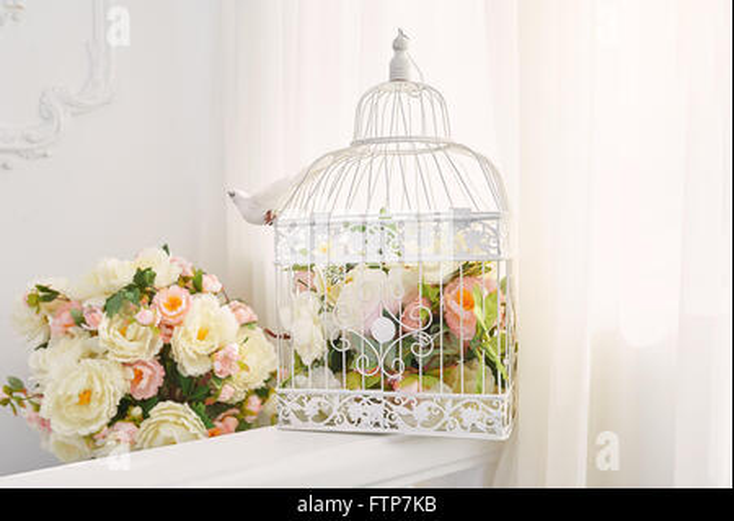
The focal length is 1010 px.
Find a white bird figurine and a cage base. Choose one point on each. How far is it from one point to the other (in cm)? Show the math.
White bird figurine: at (263, 200), depth ≈ 118.1 cm
Cage base: at (397, 414), depth ≈ 100.0 cm
Offset across the image ≈ 26.8 cm
Depth offset = 118.1 − 100.0 = 18.1 cm
Total distance = √(offset across the image² + depth offset²) = √(26.8² + 18.1²) = 32.3 cm
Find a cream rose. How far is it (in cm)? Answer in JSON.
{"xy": [84, 397], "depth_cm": 107.6}
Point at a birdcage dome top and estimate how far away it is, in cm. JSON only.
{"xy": [398, 159], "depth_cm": 118.4}
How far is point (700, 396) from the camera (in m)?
0.877
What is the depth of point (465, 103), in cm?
114.2
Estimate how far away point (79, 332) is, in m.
1.127
